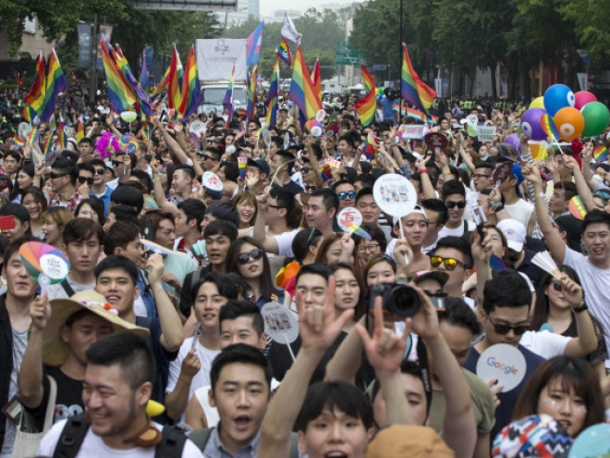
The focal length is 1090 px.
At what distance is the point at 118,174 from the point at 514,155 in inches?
181

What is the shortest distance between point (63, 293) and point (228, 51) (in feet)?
95.0

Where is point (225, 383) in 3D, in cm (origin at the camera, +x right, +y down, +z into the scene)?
(-31, 60, 427)

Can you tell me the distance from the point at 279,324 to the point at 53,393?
3.87 ft

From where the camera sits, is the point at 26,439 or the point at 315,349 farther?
the point at 26,439

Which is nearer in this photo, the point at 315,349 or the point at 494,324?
the point at 315,349

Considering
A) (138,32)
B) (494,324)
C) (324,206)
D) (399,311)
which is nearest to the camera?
(399,311)

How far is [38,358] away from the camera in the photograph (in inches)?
187

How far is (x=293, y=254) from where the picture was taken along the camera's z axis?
8328 millimetres

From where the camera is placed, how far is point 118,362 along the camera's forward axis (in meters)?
4.03

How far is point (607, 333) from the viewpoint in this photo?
724 cm

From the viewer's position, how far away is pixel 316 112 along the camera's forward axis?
1788 centimetres

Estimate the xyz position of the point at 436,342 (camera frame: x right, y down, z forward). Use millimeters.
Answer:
(460, 397, 3815)

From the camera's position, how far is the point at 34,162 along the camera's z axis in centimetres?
1421

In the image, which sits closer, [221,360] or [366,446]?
[366,446]

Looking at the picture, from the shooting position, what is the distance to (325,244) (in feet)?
23.8

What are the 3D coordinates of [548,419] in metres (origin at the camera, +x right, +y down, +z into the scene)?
(0.75, 0.59, 3.39)

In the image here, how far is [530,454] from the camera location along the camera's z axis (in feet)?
10.6

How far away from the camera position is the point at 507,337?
17.5 ft

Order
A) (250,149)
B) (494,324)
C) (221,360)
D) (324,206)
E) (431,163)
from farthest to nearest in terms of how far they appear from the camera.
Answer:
(250,149) → (431,163) → (324,206) → (494,324) → (221,360)

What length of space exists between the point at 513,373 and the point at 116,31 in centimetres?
4186

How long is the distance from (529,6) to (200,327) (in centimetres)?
4121

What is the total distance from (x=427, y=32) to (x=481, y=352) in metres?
66.5
